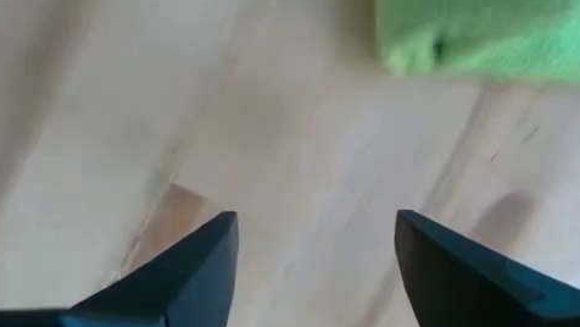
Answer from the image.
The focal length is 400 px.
Measured from the camera, the point at (466,295) is 7 centimetres away.
The scene depth at the point at (226,261) is 9 centimetres.
Along the camera's viewing axis, the point at (321,12) is 13 centimetres out.
The camera is separated from the point at (416,326) by 15 centimetres.
